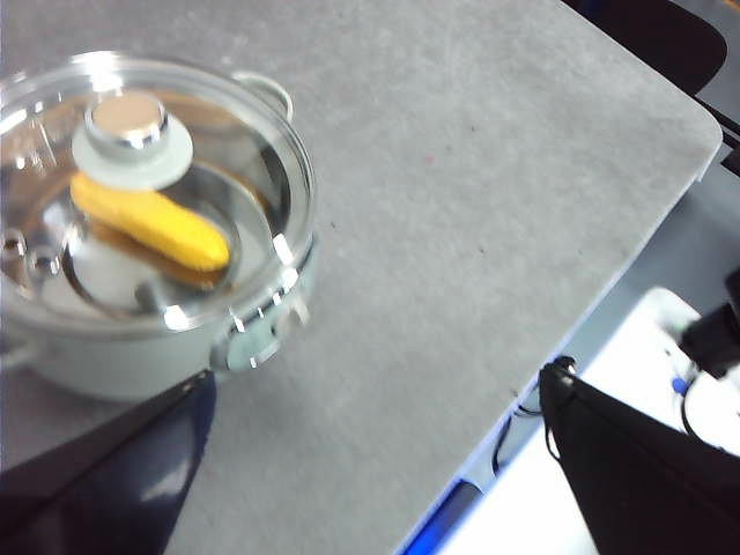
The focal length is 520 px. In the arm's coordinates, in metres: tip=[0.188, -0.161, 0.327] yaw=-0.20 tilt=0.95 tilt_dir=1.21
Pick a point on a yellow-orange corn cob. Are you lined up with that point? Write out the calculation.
Yellow-orange corn cob: at (150, 222)
Where the gripper would land if lowered straight down: (292, 541)
Offset right in the picture ≈ -0.131 m
Offset up in the picture ≈ 0.208 m
Picture right, in the arm's axes = (cos(yaw), sin(yaw)) = (cos(-0.20), sin(-0.20)) = (0.980, -0.199)
Picture up, in the arm's axes = (-sin(yaw), cos(yaw)) = (0.199, 0.980)
Move = offset right × picture right + offset up × picture up = -0.131 × (0.980, -0.199) + 0.208 × (0.199, 0.980) = (-0.087, 0.230) m
New position = tip + move = (0.188, -0.161) + (-0.087, 0.230) = (0.101, 0.069) m
Distance to move = √((-0.087)² + 0.230²) = 0.246 m
Lined up (within 0.02 m)? 0.246 ≥ 0.02, so no
